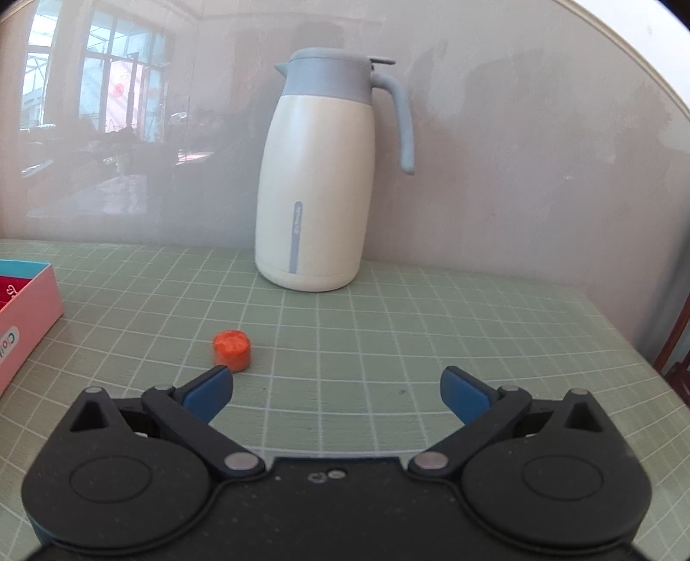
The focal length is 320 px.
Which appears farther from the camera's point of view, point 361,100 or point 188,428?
point 361,100

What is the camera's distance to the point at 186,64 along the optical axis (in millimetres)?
333

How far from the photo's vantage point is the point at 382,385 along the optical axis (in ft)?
0.82

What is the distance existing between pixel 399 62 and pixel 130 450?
477 mm

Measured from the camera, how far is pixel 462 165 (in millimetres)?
423

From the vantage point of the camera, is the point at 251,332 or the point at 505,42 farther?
the point at 505,42

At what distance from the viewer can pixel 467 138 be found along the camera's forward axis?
1.323ft

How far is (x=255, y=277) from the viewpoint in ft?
1.24

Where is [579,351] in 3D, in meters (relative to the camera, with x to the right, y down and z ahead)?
(0.307, 0.073, 0.321)

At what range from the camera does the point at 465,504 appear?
44 millimetres

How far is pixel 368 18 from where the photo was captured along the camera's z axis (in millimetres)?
318

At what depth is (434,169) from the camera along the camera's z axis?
0.42 meters

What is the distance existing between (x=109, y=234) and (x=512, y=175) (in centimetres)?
67.1

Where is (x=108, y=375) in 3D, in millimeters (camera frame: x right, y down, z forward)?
(-184, 65, 202)

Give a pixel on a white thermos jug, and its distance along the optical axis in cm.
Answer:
[319, 181], 30.4 cm

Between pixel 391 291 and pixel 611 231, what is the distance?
1.711ft

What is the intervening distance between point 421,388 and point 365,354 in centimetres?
5.9

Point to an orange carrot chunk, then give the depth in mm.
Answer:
(232, 344), 233 mm

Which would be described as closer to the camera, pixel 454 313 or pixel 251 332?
pixel 251 332
